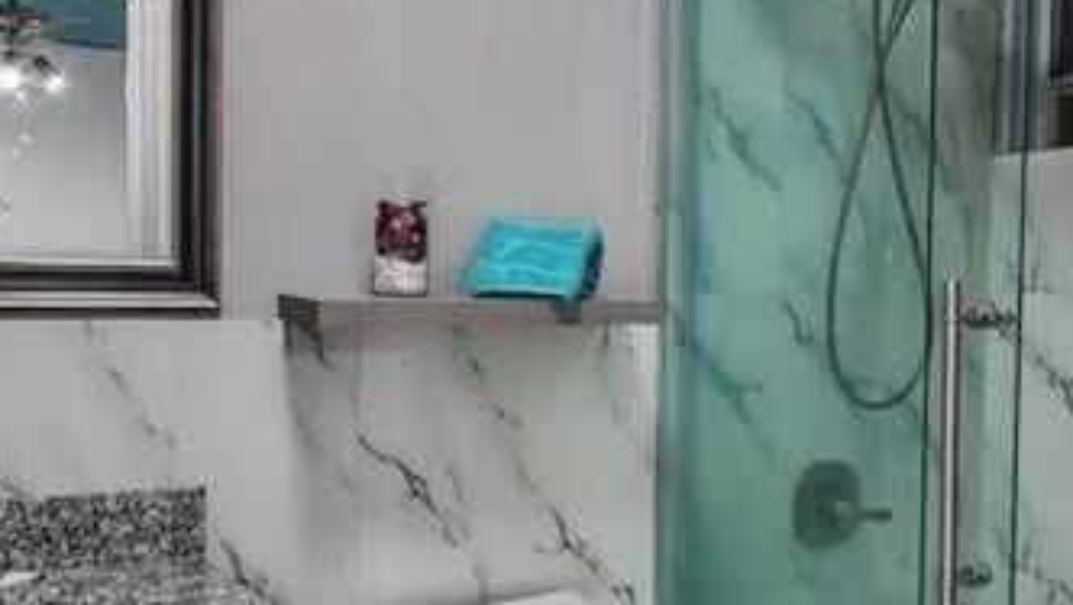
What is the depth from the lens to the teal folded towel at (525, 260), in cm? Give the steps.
Opposite edges: (468, 255), (601, 265)
Real size parallel to the image plane ~ 20.6 cm
Apparent size = sqrt((601 - 468)**2 + (265 - 255)**2) = 133 px
Focal length ~ 1130 px
Depth = focal length * real size / apparent size = 1130 * 20.6 / 133 = 175.0 cm
